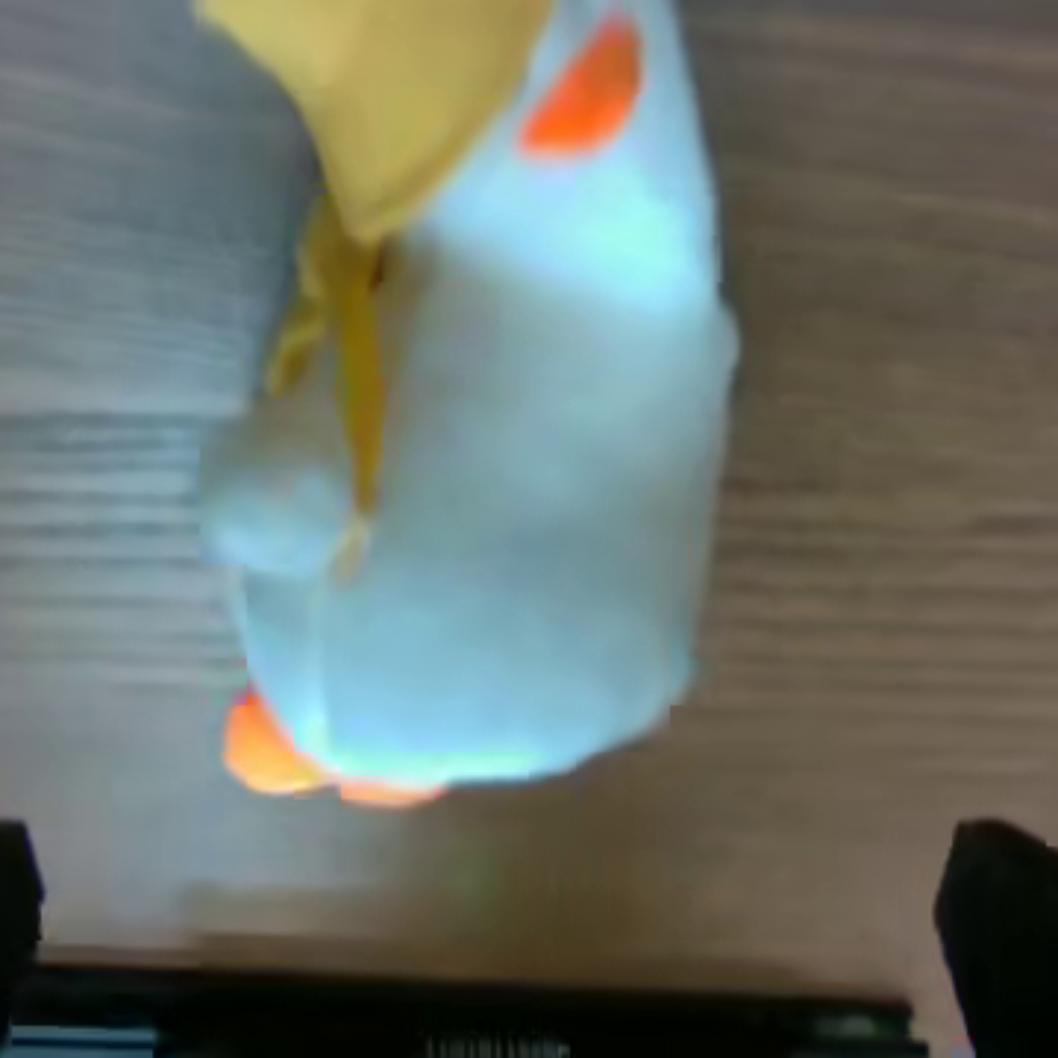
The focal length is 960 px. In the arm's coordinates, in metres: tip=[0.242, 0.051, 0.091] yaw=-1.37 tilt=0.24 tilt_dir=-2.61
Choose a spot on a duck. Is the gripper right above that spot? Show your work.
Duck: at (465, 468)
Where the gripper would land: (448, 573)
Offset right in the picture ≈ 0.003 m
Offset up in the picture ≈ 0.014 m
Picture right, in the arm's axes = (cos(yaw), sin(yaw)) = (cos(-1.37), sin(-1.37)) = (0.199, -0.980)
Picture up, in the arm's axes = (-sin(yaw), cos(yaw)) = (0.980, 0.199)
Move = offset right * picture right + offset up * picture up = 0.003 * (0.199, -0.980) + 0.014 * (0.980, 0.199) = (0.014, 0.000) m
Target = tip + move = (0.242, 0.051) + (0.014, 0.000) = (0.256, 0.051) m
Distance to move = sqrt(0.014^2 + 0.000^2) = 0.014 m
Lined up (within 0.02 m)? 0.014 < 0.02, so yes
